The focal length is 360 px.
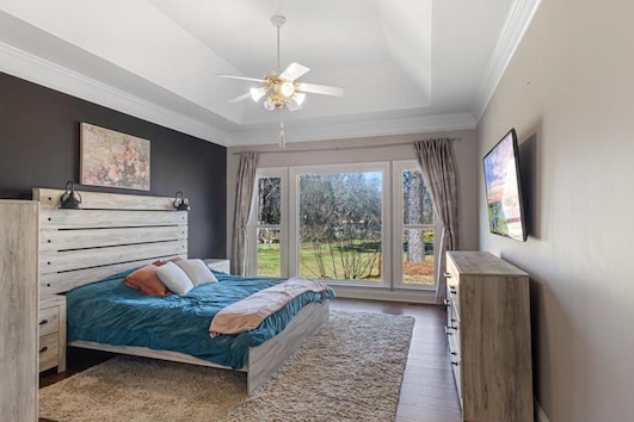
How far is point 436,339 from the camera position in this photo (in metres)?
3.73

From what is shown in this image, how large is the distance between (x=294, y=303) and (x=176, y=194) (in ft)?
8.42

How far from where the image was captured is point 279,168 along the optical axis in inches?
233

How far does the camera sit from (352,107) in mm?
4841

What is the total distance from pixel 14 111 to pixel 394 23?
3.33 meters

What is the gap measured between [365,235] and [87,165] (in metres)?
3.77

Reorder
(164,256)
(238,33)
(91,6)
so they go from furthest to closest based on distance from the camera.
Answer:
(164,256) > (238,33) > (91,6)

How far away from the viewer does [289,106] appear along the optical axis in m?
3.64

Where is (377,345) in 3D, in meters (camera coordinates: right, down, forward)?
(0.57, 1.27, 3.49)

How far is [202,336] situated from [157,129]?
298 cm

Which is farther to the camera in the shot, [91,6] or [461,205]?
[461,205]

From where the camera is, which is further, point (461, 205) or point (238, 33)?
point (461, 205)

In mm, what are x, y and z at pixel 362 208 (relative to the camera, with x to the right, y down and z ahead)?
(695, -53, 5581)

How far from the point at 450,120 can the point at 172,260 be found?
4.06m

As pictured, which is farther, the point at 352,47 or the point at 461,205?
the point at 461,205

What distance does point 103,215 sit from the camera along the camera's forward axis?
3666mm

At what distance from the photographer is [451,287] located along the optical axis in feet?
9.68

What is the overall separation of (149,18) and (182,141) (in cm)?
203

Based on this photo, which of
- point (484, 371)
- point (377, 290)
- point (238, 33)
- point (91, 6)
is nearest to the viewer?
point (484, 371)

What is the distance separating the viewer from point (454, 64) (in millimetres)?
3264

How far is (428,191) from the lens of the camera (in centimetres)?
522

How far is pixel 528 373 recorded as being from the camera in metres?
2.21

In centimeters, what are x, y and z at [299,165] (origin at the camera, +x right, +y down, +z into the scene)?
(-30, -75, 580)
